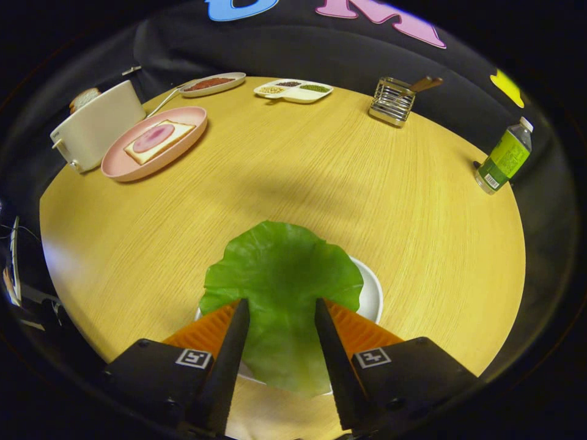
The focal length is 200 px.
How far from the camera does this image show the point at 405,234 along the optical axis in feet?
0.624

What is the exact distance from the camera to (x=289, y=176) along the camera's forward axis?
233 mm

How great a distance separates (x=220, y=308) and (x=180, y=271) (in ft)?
0.255

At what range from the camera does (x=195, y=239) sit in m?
0.186

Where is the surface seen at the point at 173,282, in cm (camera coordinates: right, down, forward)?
(-11.5, 6.8, 16.0)

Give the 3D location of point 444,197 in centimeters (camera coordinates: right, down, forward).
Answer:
(21.2, -3.9, 22.1)

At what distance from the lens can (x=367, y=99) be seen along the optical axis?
38.2 centimetres

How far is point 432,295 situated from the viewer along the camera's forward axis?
15.2 centimetres

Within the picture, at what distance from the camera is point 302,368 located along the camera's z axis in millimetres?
106

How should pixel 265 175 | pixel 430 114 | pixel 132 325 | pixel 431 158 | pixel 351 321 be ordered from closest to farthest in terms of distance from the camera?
pixel 351 321 < pixel 132 325 < pixel 265 175 < pixel 431 158 < pixel 430 114

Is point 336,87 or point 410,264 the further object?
point 336,87

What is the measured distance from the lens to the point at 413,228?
19.4 centimetres

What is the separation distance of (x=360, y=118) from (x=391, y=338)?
38.7 centimetres

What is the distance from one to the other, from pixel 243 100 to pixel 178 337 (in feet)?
1.580

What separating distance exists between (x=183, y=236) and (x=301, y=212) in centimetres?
12.8

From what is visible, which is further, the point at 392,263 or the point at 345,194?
the point at 345,194

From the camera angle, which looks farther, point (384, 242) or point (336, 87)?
point (336, 87)

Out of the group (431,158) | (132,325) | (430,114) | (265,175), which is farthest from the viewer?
(430,114)

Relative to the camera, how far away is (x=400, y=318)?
14.3 cm

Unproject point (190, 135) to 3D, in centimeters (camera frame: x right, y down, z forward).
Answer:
(-14.5, -14.0, 23.6)

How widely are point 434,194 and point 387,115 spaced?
200mm

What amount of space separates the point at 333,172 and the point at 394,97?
255mm

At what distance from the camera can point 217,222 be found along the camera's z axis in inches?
7.80
